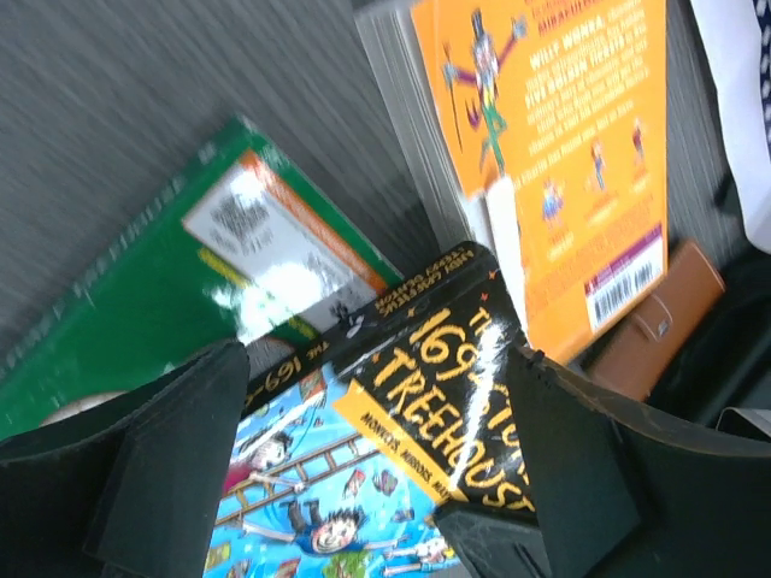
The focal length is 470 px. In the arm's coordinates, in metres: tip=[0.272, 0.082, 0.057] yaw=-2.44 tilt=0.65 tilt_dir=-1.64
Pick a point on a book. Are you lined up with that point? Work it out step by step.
Book: pixel (242, 253)
Spot straight below the gripper: (372, 345)
Error right in the image ≈ -0.033 m
Error up in the image ≈ 0.032 m
Image right, in the arm's axes = (cos(yaw), sin(yaw)) = (cos(-2.44), sin(-2.44)) = (-0.764, -0.645)
Image up, in the arm's axes = (-sin(yaw), cos(yaw)) = (0.645, -0.764)
Move = error right * image right + error up * image up = -0.033 * (-0.764, -0.645) + 0.032 * (0.645, -0.764) = (0.046, -0.003) m
Target = tip + move = (0.272, 0.082) + (0.046, -0.003) = (0.318, 0.079) m
Distance to move = sqrt(0.046^2 + (-0.003)^2) = 0.046 m
Lined up (within 0.02 m)? 0.046 >= 0.02, so no
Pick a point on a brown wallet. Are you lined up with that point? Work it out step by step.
Brown wallet: pixel (657, 328)
Spot straight below the gripper: (372, 345)
Error right in the image ≈ 0.211 m
Error up in the image ≈ -0.062 m (measured in the arm's xy plane; from this camera angle, the point appears above the landing spot)
Image right, in the arm's axes = (cos(yaw), sin(yaw)) = (cos(-2.44), sin(-2.44)) = (-0.764, -0.645)
Image up, in the arm's axes = (-sin(yaw), cos(yaw)) = (0.645, -0.764)
Move = error right * image right + error up * image up = 0.211 * (-0.764, -0.645) + (-0.062) * (0.645, -0.764) = (-0.201, -0.089) m
Target = tip + move = (0.272, 0.082) + (-0.201, -0.089) = (0.071, -0.007) m
Distance to move = sqrt((-0.201)^2 + (-0.089)^2) = 0.220 m
Lined up (within 0.02 m)? 0.220 >= 0.02, so no
